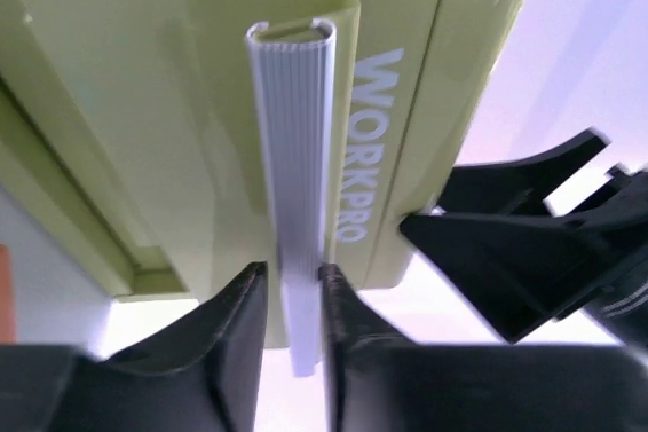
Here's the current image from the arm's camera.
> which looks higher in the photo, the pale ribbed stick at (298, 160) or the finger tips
the pale ribbed stick at (298, 160)
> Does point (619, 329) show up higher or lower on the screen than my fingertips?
lower
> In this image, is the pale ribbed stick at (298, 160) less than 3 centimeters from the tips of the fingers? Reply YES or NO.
NO
